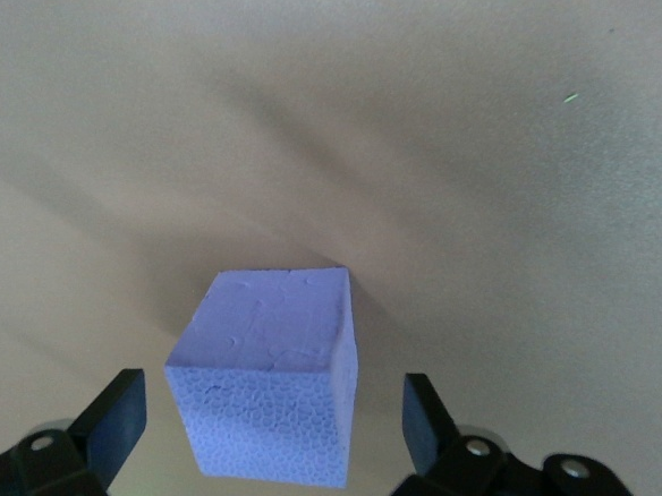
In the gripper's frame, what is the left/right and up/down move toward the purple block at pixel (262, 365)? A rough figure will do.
Left: 0.00 m; up: 0.02 m
